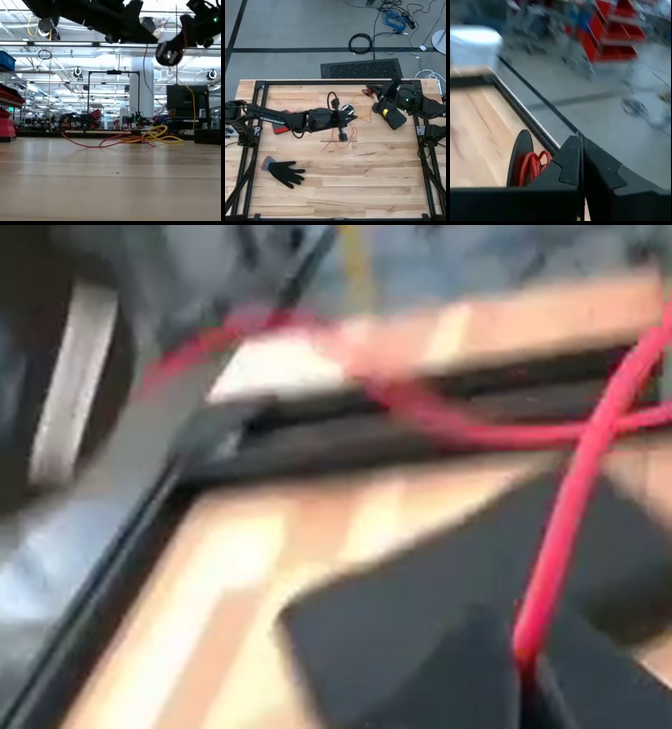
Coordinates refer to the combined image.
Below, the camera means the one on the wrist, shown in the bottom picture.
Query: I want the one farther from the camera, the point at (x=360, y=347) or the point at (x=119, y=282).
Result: point at (x=360, y=347)
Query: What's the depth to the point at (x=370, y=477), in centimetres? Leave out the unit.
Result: 55
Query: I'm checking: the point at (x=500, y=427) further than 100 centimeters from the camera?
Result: No
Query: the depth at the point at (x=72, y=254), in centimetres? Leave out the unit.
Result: 18
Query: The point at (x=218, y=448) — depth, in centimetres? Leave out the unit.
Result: 60
